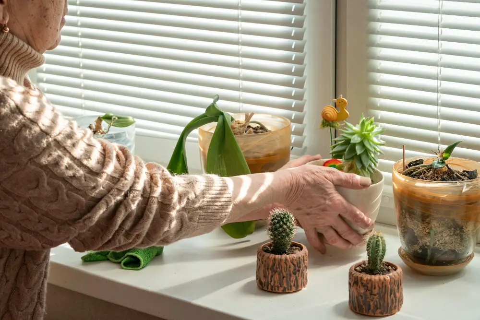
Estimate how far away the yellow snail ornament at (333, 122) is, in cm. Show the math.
Edges: (340, 95), (330, 145)
Actual span ≈ 7.6 cm
Span in the image = √((340 − 330)² + (145 − 95)²) = 51 px
Focal length ≈ 1180 px
Distance = focal length × actual span / span in the image = 1180 × 7.6 / 51 = 175.8 cm
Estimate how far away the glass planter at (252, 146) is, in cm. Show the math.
Edges: (198, 141), (291, 141)
Actual span ≈ 14.0 cm
Span in the image = 291 − 198 = 93 px
Distance = focal length × actual span / span in the image = 1180 × 14.0 / 93 = 177.6 cm
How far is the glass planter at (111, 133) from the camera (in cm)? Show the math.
Edges: (74, 118), (135, 144)
Actual span ≈ 11.1 cm
Span in the image = √((135 − 74)² + (144 − 118)²) = 66 px
Distance = focal length × actual span / span in the image = 1180 × 11.1 / 66 = 198.5 cm
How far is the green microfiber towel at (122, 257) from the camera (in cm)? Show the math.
Edges: (81, 259), (162, 252)
Actual span ≈ 12.0 cm
Span in the image = √((162 − 81)² + (259 − 252)²) = 81 px
Distance = focal length × actual span / span in the image = 1180 × 12.0 / 81 = 174.8 cm
